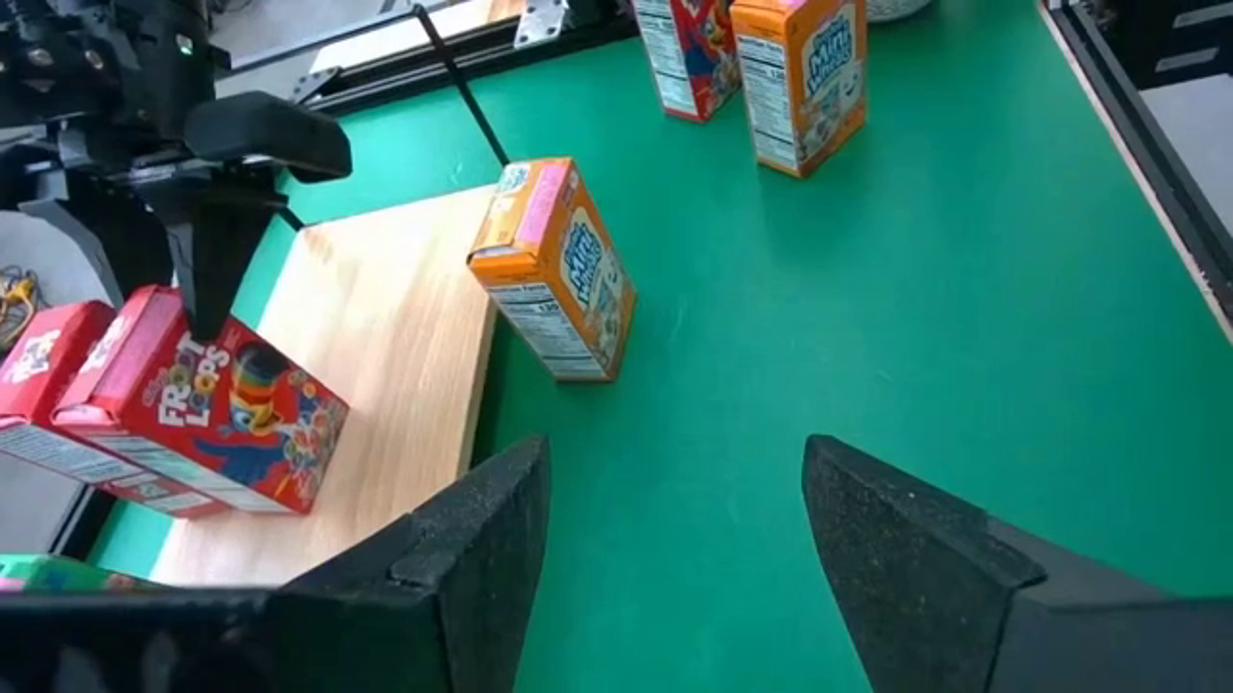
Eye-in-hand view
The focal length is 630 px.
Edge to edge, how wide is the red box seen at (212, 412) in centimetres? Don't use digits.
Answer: eight centimetres
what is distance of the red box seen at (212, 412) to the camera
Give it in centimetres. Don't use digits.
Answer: thirty-one centimetres
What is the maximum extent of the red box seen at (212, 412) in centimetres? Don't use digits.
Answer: thirteen centimetres
